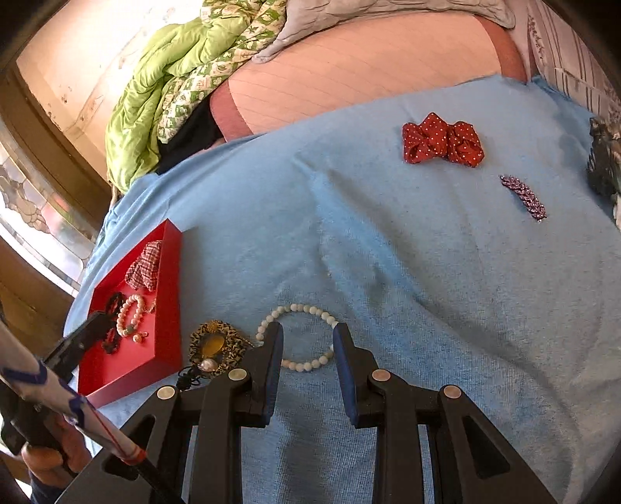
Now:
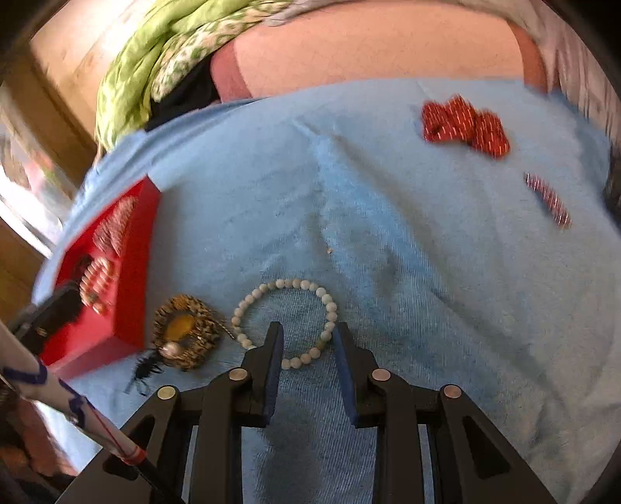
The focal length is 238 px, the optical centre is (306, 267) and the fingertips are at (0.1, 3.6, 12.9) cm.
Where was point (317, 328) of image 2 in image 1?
[323, 336]
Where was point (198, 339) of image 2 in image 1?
[229, 354]
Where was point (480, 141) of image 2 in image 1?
[454, 155]
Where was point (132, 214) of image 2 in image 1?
[159, 254]
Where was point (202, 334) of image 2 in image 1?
[232, 350]
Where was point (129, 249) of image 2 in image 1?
[160, 284]
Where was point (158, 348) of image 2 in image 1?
[196, 364]
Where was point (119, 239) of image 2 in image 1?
[150, 276]
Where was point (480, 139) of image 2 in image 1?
[454, 154]
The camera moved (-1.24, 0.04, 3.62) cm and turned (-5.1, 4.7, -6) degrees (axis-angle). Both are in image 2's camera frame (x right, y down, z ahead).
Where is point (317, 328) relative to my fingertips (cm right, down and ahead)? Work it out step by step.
In image 1: (323, 336)
Lens distortion: small
With the camera's turn undone = (323, 336) rotated by (5.1, -4.7, 6) degrees = (297, 314)
Disparity in x = 297 − 317 = -20 px
Pixels from centre = 297 − 306 = -9 px
Depth = (focal length × move right − pixels from centre × move ahead) / disparity = (238 × (-1.24) − (-9) × 3.62) / (-20) = (-295.12 − (-32.58)) / (-20) = -262.54 / (-20) = 13.1 cm
Right of the camera = (x − centre x) × depth / focal length = (317 − 306) × 13.1 / 238 = 0.6 cm
Down from the camera = (y − centre y) × depth / focal length = (328 − 267) × 13.1 / 238 = 3.4 cm
Offset = (right, down, depth) − fingertips = (0.6, 3.4, 13.1) − (0.1, 3.6, 12.9) = (0.5, -0.2, 0.2) cm
Between the fingers? yes
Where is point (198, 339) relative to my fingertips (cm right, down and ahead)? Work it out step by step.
In image 1: (229, 354)
Lens distortion: too large to triangulate
Depth ≈ 13.9 cm
Right of the camera ≈ -7.1 cm
Down from the camera ≈ 4.7 cm
Offset = (right, down, depth) − fingertips = (-7.1, 4.7, 13.9) − (0.1, 3.6, 12.9) = (-7.2, 1.1, 1.0) cm
Between the fingers? no
